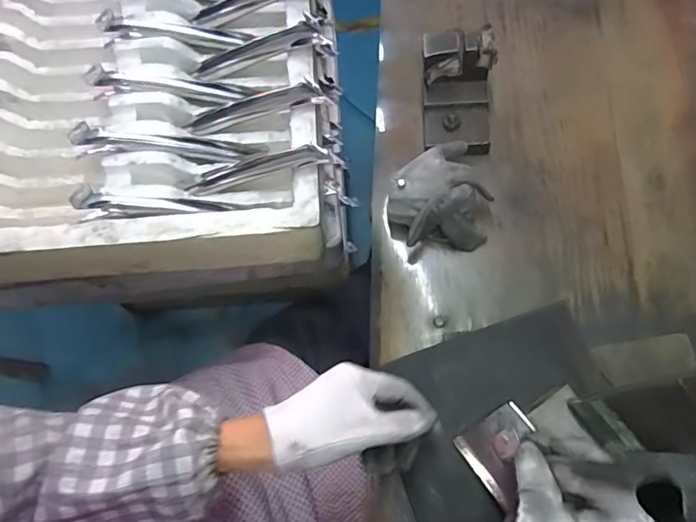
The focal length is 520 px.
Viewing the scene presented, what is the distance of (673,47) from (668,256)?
0.776 ft

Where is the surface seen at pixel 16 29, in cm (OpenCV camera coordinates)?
(-36.2, -25.3, 57.1)

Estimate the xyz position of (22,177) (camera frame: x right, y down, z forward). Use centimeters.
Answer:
(-32.6, -8.4, 52.6)

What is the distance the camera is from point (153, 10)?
567 millimetres

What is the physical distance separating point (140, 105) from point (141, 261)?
0.158 metres

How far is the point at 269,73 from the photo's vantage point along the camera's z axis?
0.570 meters

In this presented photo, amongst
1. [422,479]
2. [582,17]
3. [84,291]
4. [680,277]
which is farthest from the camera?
[84,291]

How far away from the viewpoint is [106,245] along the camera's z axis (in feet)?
1.523

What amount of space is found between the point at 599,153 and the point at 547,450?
302mm

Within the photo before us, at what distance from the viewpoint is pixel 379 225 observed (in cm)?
50.2

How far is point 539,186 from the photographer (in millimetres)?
498

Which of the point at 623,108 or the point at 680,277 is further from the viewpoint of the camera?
the point at 623,108

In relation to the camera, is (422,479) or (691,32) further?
(691,32)

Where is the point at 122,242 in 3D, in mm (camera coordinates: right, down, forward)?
(-199, -16, 463)

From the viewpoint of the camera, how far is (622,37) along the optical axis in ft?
1.799

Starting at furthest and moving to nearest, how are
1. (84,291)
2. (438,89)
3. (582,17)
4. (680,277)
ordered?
(84,291), (582,17), (438,89), (680,277)

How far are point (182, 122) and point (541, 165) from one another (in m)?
0.362

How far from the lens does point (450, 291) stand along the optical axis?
0.476 m

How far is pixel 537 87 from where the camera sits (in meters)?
0.537

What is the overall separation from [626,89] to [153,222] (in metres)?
0.483

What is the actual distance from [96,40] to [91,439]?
447 millimetres

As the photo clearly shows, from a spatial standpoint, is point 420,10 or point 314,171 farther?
point 420,10

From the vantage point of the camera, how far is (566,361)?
434 millimetres
